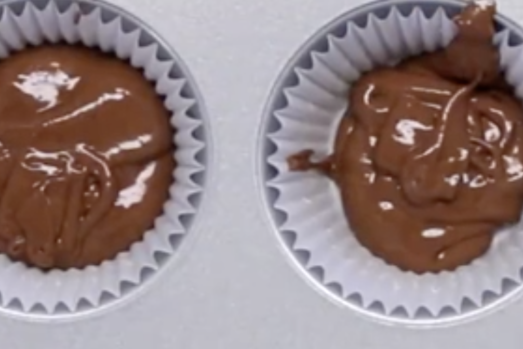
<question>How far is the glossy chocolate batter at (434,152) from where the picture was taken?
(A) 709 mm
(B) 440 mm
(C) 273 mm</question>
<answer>B</answer>
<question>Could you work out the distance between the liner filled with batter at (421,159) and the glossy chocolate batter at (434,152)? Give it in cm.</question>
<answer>0.3 cm.</answer>
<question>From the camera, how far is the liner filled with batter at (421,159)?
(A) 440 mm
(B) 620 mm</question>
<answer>A</answer>
